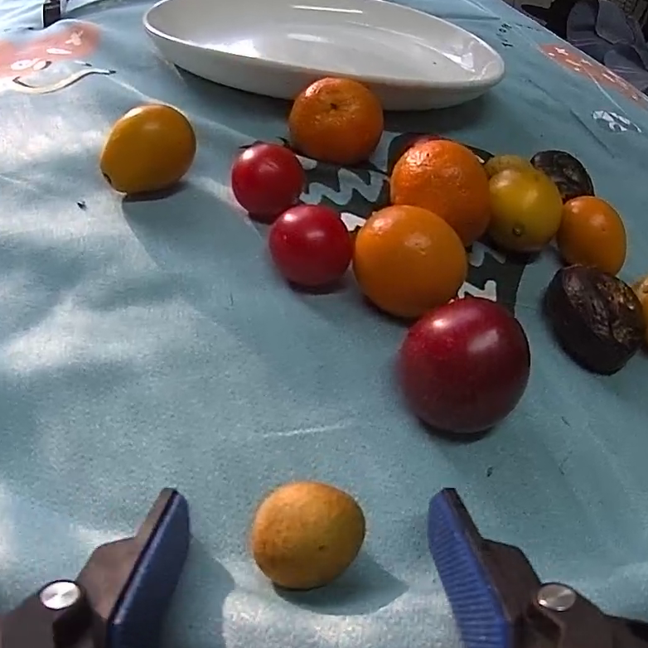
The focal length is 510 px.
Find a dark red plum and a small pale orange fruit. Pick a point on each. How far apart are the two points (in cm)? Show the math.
Dark red plum: pixel (465, 365), depth ≈ 13.3 cm
Small pale orange fruit: pixel (307, 535), depth ≈ 10.6 cm
Gap in the image plane ≈ 5.6 cm
Depth gap = 13.3 - 10.6 = 2.7 cm
Distance = sqrt(gap in the image plane^2 + depth gap^2) = sqrt(5.6^2 + 2.7^2) = 6.2 cm
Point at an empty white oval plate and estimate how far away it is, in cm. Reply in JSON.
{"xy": [324, 45], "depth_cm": 34.2}
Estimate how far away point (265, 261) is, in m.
0.187
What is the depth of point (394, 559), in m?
0.127
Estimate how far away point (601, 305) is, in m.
0.166
